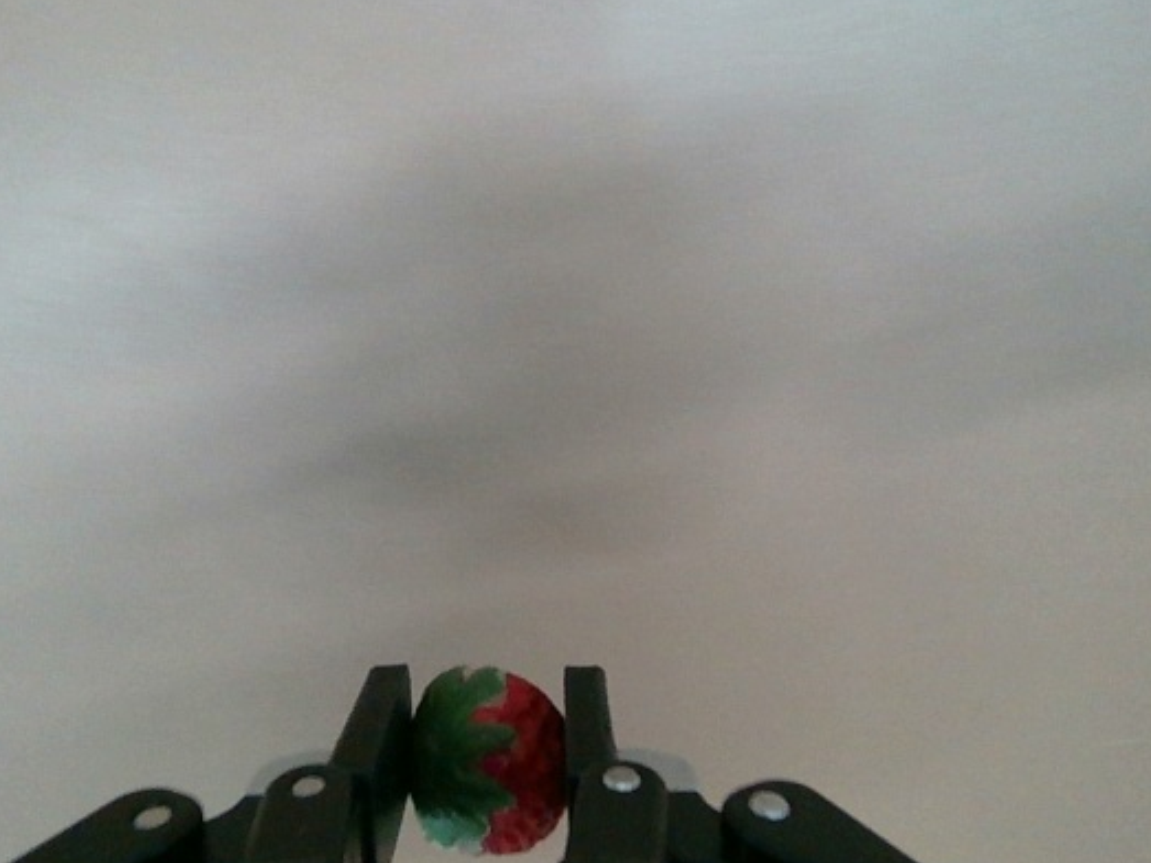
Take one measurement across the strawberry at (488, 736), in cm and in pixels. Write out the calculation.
Real size ≈ 2.9 cm
Edges: (488, 668), (488, 853)
Size in the image = 853 - 668 = 185 px
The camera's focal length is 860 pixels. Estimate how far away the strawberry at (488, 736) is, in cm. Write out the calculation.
Depth = focal length · real size / size in the image = 860 · 2.9 / 185 = 13.5 cm
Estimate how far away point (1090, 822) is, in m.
0.315
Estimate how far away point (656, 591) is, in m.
0.305
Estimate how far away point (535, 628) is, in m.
0.319
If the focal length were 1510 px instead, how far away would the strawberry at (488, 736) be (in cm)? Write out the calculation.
Depth = focal length · real size / size in the image = 1510 · 2.9 / 185 = 23.7 cm
